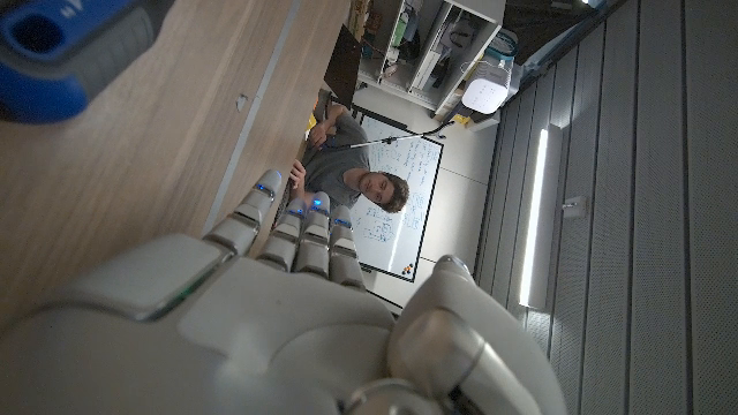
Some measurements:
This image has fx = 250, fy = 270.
[request] In this picture, how far from the camera is the spot at pixel (326,43)? (Unit: metres)
[reply] 0.40 meters
[request] In this picture, how far from the camera is the spot at pixel (521,312)? (Unit: metres)
[reply] 1.82 meters
[request] In this picture, how far from the camera is the spot at pixel (353,176)? (Unit: metres)
[reply] 1.32 meters
[request] what is distance between the spot at pixel (326,43) and the spot at pixel (353,176)
(Unit: metres)
[reply] 0.93 meters
